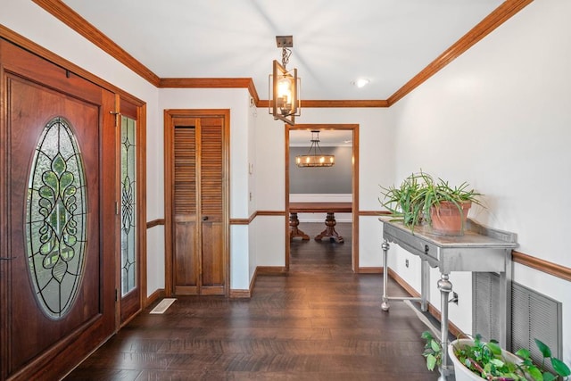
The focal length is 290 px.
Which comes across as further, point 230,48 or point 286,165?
point 286,165

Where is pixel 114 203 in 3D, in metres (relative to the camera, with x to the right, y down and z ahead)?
(-1.48, 0.12, 2.55)

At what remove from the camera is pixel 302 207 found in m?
6.29

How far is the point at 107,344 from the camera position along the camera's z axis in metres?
2.38

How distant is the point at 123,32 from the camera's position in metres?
2.28

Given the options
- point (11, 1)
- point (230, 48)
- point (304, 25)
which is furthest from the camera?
point (230, 48)

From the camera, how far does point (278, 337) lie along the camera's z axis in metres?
2.46

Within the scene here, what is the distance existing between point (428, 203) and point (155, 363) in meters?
2.27

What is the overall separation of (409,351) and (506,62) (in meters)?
2.16

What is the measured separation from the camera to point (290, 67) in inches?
115

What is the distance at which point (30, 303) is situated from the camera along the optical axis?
1.78 metres

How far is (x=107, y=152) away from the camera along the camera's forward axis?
2449 mm

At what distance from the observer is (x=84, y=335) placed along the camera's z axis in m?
2.19

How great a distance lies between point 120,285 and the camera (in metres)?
2.65

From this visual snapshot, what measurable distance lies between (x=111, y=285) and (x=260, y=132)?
2616mm

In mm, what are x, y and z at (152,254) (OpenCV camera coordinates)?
(-1464, 705, 3227)

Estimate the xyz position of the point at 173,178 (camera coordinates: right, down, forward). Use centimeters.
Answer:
(-129, -13, 338)

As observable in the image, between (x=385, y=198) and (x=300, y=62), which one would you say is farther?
(x=385, y=198)

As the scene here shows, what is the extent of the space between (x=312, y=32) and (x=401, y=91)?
1.85m

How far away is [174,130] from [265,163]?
1.33m

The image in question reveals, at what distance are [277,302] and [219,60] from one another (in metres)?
2.54

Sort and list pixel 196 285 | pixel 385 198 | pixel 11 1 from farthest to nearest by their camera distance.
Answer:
pixel 385 198 > pixel 196 285 > pixel 11 1

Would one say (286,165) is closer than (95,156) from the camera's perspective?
No
